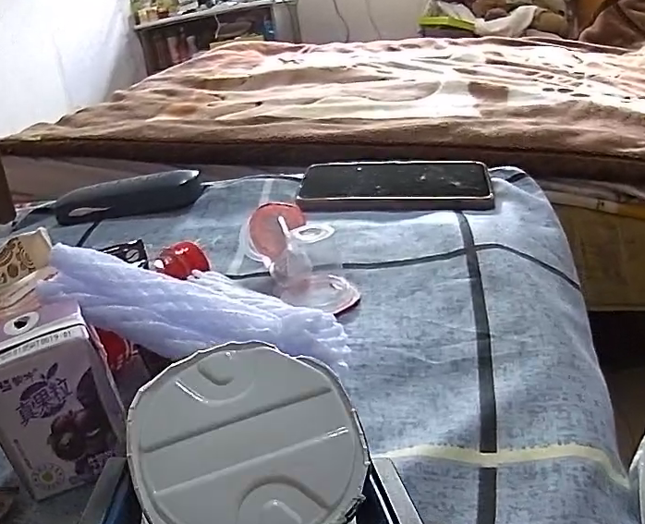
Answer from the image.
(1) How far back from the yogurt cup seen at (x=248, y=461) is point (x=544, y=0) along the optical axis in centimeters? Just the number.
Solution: 235.2
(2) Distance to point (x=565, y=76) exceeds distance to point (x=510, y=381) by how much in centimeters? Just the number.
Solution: 106.3
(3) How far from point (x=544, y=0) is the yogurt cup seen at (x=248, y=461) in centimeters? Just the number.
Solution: 293.7
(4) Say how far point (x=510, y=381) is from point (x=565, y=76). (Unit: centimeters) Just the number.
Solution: 130.3
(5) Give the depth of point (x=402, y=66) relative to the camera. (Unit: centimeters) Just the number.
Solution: 146.8
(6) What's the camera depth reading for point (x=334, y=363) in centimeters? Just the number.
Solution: 25.1
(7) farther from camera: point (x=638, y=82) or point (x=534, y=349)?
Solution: point (x=638, y=82)
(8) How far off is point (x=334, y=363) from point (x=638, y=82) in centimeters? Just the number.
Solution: 139.8
